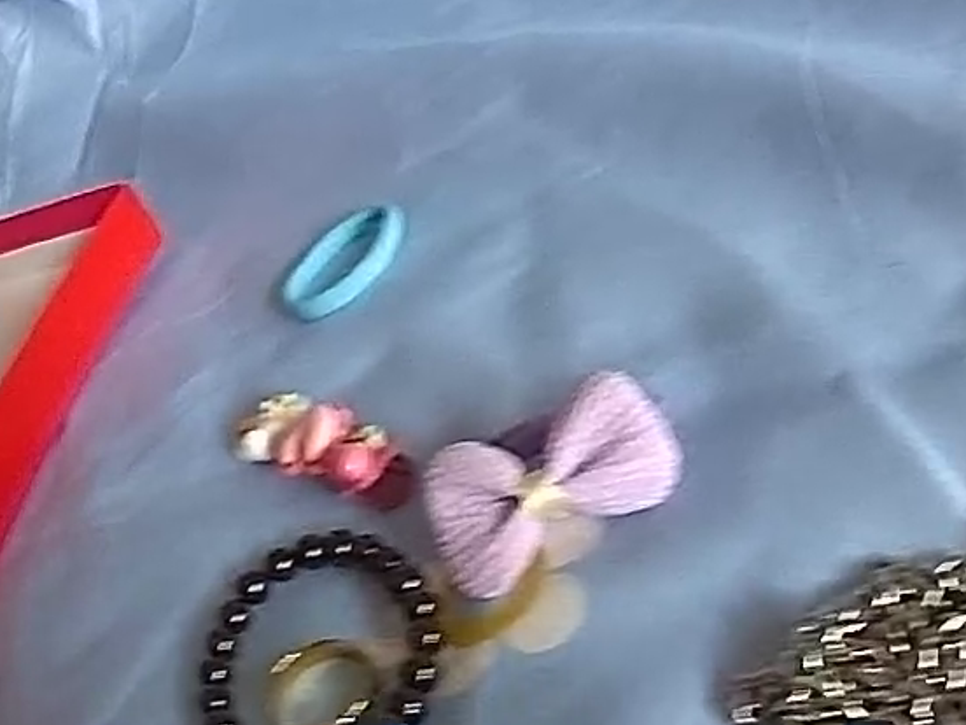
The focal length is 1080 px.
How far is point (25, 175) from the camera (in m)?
0.489
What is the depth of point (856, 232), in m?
0.222
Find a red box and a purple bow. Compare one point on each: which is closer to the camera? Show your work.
Red box: at (2, 310), depth ≈ 36.7 cm
Purple bow: at (606, 452), depth ≈ 19.6 cm
Compare the depths: 19.6 < 36.7
Closer to the camera: purple bow
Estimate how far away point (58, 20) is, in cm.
49.6
